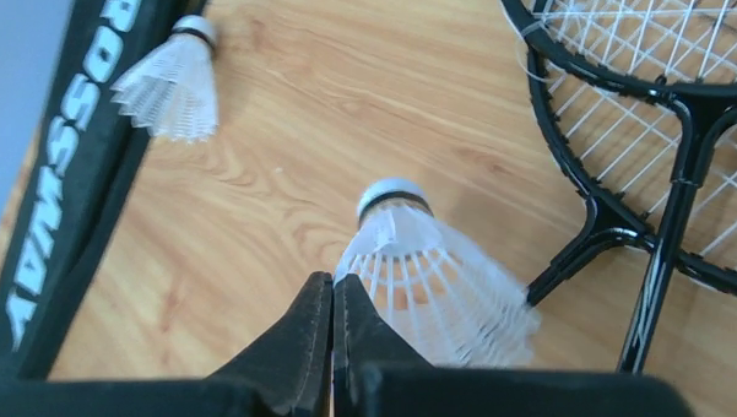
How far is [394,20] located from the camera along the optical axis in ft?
0.878

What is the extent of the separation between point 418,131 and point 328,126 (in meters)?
0.056

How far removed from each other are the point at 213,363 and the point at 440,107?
18.6 centimetres

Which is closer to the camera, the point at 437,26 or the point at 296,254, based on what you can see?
the point at 437,26

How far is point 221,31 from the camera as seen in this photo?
0.355 meters

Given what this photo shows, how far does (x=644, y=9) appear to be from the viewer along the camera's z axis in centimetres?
19.1

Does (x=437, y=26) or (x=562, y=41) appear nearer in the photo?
(x=562, y=41)

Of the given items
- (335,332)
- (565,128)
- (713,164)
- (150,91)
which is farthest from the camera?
(150,91)

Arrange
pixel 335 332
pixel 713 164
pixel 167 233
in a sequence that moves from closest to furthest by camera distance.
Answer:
1. pixel 335 332
2. pixel 713 164
3. pixel 167 233

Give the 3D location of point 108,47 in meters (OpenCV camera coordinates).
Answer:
(-0.224, -0.139, 0.441)

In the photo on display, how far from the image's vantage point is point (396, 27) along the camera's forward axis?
0.266 metres

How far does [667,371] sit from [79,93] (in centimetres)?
46.5

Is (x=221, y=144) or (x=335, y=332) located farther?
(x=221, y=144)

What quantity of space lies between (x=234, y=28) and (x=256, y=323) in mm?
195

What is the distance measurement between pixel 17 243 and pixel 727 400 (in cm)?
52.5

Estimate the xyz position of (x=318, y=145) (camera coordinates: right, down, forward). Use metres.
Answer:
(-0.027, -0.033, 0.279)

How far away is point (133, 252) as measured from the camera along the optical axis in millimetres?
362

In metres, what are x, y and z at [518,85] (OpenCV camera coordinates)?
(0.061, -0.050, 0.221)

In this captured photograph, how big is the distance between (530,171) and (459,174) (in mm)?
30

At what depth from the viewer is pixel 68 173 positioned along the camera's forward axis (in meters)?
0.417

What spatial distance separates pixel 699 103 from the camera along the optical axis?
0.537ft

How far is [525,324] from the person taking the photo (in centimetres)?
18.7

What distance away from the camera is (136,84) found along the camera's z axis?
0.307 metres
